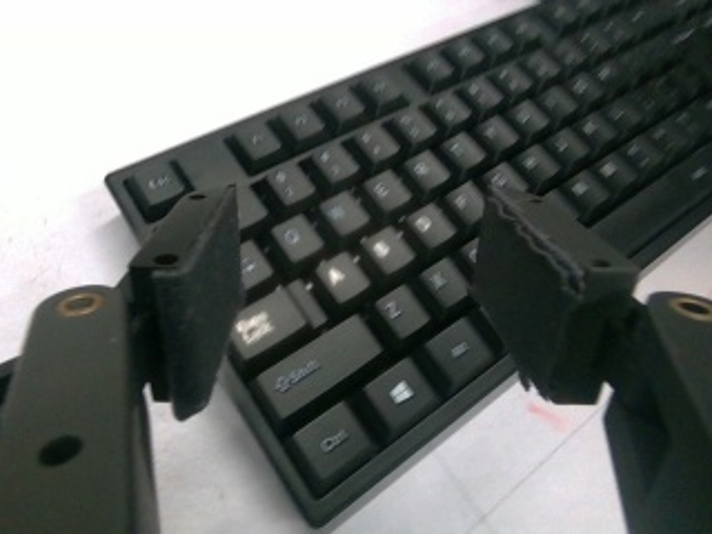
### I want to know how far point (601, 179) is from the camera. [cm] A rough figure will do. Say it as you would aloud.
nineteen centimetres

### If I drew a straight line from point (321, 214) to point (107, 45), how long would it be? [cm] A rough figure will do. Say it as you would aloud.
thirteen centimetres

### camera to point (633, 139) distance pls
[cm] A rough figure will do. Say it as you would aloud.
twenty-two centimetres

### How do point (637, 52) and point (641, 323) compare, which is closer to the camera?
point (641, 323)

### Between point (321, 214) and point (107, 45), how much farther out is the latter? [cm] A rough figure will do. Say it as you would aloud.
four centimetres

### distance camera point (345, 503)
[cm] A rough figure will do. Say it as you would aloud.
thirteen centimetres

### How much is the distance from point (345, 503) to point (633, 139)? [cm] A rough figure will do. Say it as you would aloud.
nineteen centimetres

